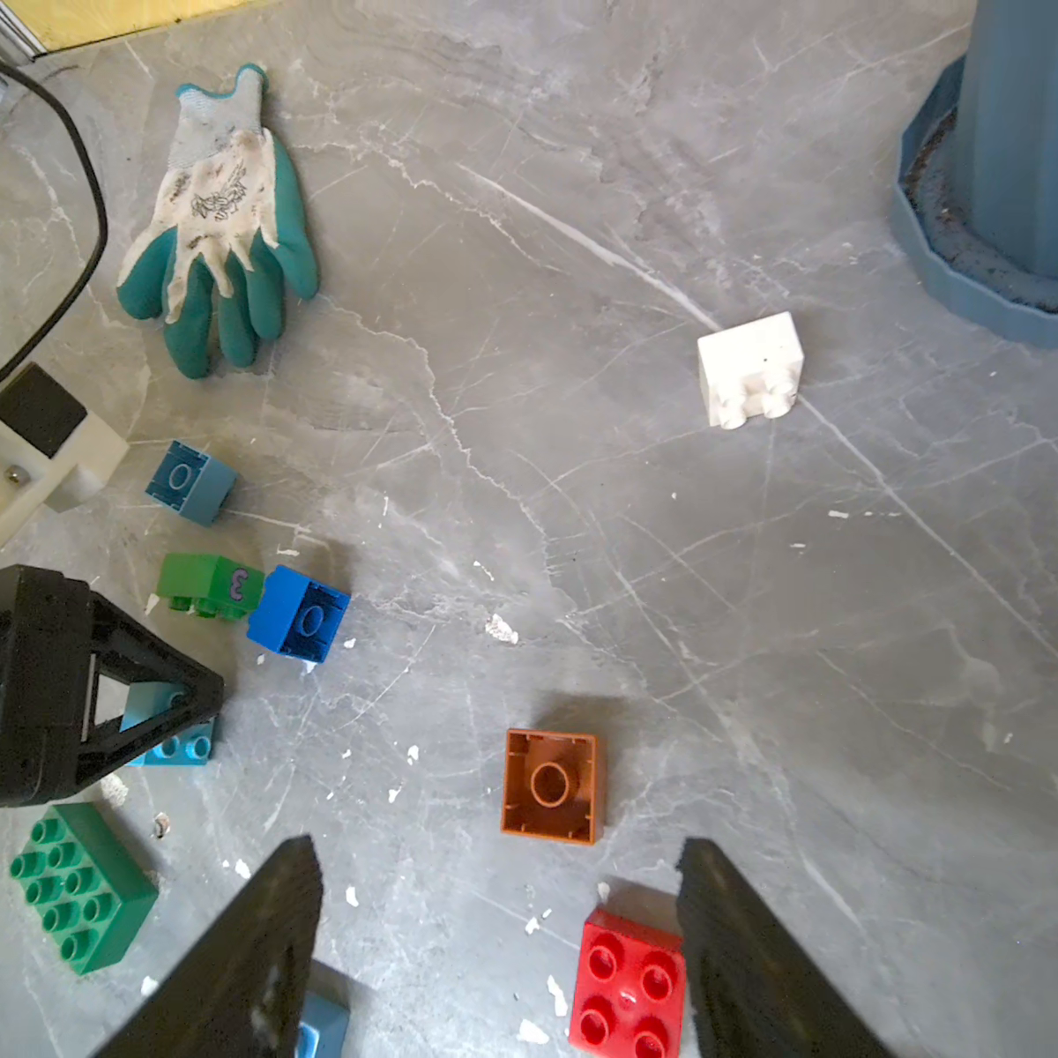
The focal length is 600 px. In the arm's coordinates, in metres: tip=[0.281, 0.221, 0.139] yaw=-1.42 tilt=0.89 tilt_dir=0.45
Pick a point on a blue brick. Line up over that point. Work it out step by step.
Blue brick: at (298, 619)
Going straight down, the gripper lands at: (613, 824)
Error right in the image ≈ -0.126 m
Error up in the image ≈ 0.072 m
Image right, in the arm's axes = (cos(yaw), sin(yaw)) = (cos(-1.42), sin(-1.42)) = (0.150, -0.989)
Image up, in the arm's axes = (-sin(yaw), cos(yaw)) = (0.989, 0.150)
Move = error right * image right + error up * image up = -0.126 * (0.150, -0.989) + 0.072 * (0.989, 0.150) = (0.052, 0.135) m
New position = tip + move = (0.281, 0.221) + (0.052, 0.135) = (0.333, 0.356) m
Distance to move = sqrt(0.052^2 + 0.135^2) = 0.145 m
Already lined up (within 0.02 m)? 0.145 >= 0.02, so no
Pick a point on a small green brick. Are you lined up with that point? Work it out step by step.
Small green brick: at (86, 887)
Going straight down, the gripper lands at: (613, 824)
Error right in the image ≈ -0.221 m
Error up in the image ≈ -0.028 m
Image right, in the arm's axes = (cos(yaw), sin(yaw)) = (cos(-1.42), sin(-1.42)) = (0.150, -0.989)
Image up, in the arm's axes = (-sin(yaw), cos(yaw)) = (0.989, 0.150)
Move = error right * image right + error up * image up = -0.221 * (0.150, -0.989) + (-0.028) * (0.989, 0.150) = (-0.061, 0.214) m
New position = tip + move = (0.281, 0.221) + (-0.061, 0.214) = (0.220, 0.435) m
Distance to move = sqrt((-0.061)^2 + 0.214^2) = 0.223 m
Lined up (within 0.02 m)? 0.223 >= 0.02, so no
